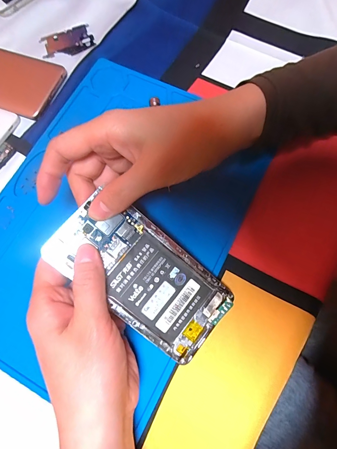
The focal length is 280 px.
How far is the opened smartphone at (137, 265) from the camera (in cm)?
21.4
